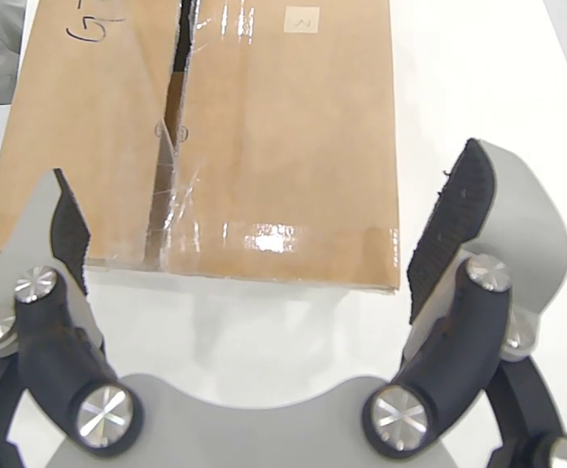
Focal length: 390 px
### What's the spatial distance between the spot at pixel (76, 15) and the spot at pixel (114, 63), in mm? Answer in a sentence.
distance from the spot at pixel (76, 15) to the spot at pixel (114, 63) is roughly 53 mm

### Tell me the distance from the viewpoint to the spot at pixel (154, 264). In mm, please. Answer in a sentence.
Judging by eye, the spot at pixel (154, 264) is 201 mm from the camera.

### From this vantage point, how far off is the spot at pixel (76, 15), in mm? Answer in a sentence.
The estimated depth of the spot at pixel (76, 15) from the camera is 228 mm.

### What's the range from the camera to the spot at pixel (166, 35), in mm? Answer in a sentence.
The spot at pixel (166, 35) has a depth from the camera of 216 mm.

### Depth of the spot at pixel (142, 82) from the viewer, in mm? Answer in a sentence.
The spot at pixel (142, 82) appears at a camera distance of 215 mm.

